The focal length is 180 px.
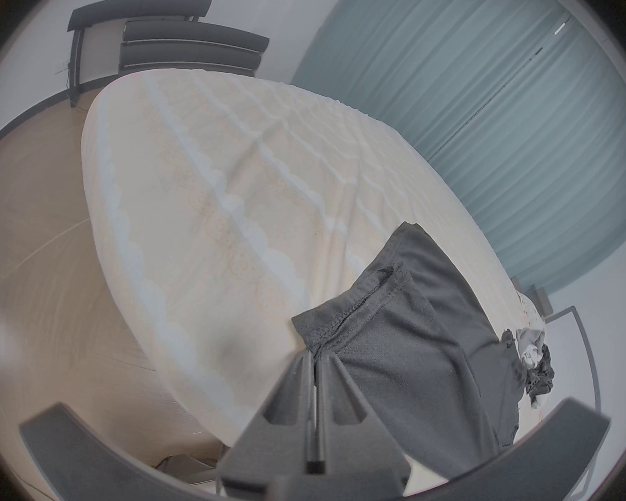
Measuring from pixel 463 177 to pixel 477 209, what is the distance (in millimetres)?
285

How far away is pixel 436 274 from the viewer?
22.1cm

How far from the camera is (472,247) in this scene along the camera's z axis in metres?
0.48

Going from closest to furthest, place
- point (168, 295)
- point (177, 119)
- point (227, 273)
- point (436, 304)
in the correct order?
point (168, 295) → point (227, 273) → point (177, 119) → point (436, 304)

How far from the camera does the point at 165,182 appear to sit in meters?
0.10

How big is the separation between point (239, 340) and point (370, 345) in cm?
9.2

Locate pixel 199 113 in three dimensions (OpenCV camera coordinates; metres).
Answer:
(-0.133, -0.163, 0.165)

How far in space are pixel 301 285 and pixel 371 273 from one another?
69 millimetres

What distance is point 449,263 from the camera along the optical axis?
241 mm

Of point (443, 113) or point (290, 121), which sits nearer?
point (290, 121)

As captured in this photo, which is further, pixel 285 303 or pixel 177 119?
pixel 177 119

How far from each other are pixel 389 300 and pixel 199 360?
0.479 feet

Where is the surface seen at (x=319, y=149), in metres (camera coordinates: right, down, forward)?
(0.009, -0.150, 0.253)

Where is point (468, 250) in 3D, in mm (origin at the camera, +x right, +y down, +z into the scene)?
(449, -5, 433)

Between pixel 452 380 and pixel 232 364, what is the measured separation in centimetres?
22.1

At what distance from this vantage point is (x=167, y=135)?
125 millimetres

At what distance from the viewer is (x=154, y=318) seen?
7.0 cm

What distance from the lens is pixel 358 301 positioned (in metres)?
0.13

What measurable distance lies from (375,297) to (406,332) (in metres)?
0.05

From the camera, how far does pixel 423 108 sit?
3.764ft

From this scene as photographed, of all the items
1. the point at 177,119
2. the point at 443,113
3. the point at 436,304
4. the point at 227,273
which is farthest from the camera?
the point at 443,113

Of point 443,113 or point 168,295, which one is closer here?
point 168,295

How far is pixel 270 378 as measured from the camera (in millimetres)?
82
